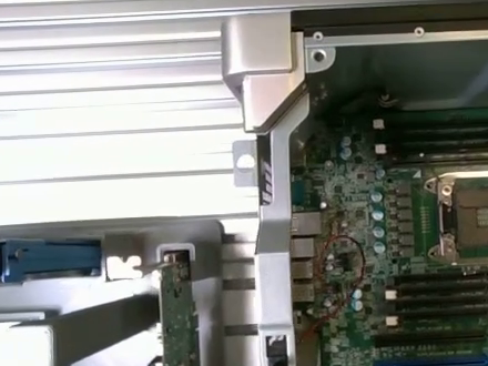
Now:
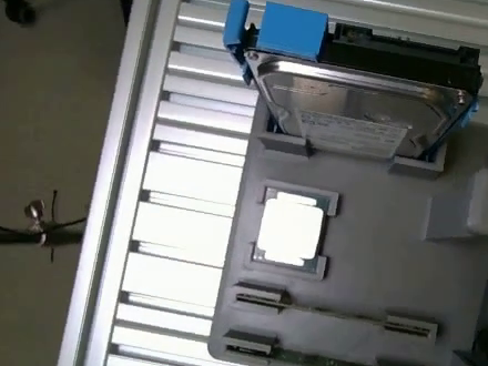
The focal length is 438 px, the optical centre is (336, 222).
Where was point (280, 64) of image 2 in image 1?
out of view
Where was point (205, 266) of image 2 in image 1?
out of view
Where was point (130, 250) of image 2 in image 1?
out of view
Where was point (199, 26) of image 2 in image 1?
out of view
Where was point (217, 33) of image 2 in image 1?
out of view
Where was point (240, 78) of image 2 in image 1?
out of view
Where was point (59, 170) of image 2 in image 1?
out of view
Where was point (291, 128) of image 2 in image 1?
out of view
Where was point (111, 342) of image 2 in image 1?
out of view
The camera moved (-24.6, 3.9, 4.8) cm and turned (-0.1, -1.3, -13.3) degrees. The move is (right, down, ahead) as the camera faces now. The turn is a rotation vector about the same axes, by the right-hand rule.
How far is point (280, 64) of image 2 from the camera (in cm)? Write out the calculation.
Same point in image 1: out of view, so can't triangulate
Depth: about 18.6 cm
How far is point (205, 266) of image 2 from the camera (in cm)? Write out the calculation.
Same point in image 1: out of view, so can't triangulate
Depth: about 33.3 cm
